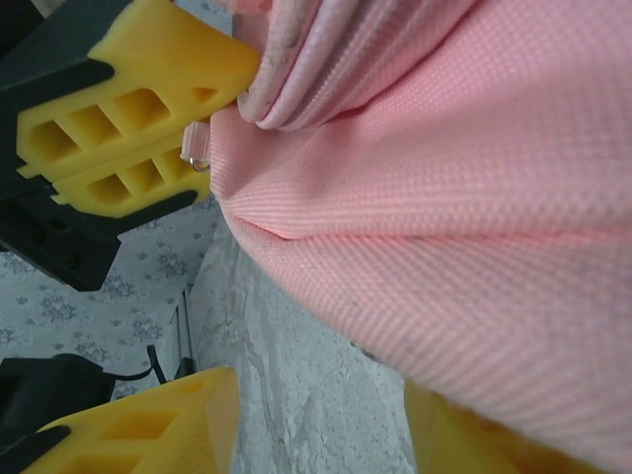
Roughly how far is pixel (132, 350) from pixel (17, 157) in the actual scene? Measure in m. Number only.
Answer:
0.613
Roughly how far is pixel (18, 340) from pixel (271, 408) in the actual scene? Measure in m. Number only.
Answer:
0.530
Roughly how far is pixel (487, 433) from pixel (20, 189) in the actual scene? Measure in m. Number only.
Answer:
0.122
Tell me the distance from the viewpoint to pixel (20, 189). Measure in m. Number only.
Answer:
0.102
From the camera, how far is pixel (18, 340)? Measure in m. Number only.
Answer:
0.558
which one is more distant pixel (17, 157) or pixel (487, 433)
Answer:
pixel (17, 157)
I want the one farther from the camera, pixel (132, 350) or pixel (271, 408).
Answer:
pixel (132, 350)
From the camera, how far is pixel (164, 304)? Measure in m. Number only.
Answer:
0.627
